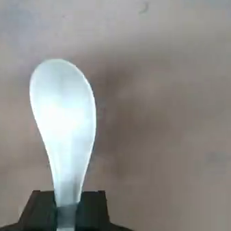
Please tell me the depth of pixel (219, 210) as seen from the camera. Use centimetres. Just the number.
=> 33.1
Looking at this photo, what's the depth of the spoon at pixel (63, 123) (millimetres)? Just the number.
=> 139
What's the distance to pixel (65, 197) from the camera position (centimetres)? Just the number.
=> 14.2
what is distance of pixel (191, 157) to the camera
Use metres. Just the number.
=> 0.309
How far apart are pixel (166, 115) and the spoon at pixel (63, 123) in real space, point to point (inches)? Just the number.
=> 6.8
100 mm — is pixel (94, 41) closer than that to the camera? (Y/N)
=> N
